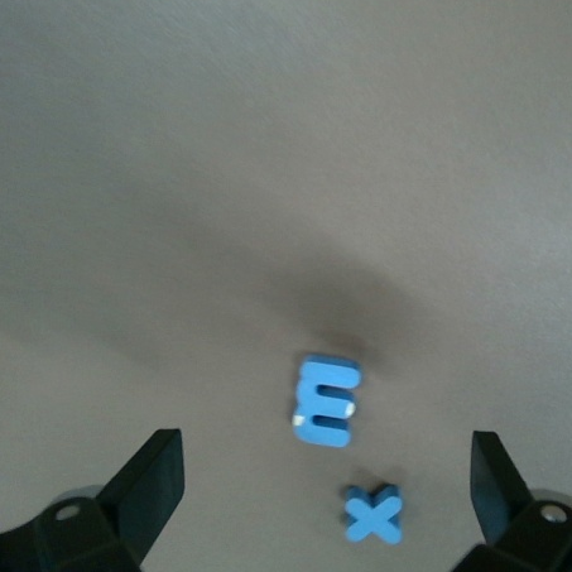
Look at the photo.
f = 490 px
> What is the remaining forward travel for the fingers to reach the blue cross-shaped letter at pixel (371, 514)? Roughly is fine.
About 0.04 metres
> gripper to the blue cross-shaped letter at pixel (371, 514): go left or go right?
Right
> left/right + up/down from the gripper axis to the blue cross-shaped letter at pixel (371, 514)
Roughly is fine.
Right 0.02 metres, down 0.05 metres
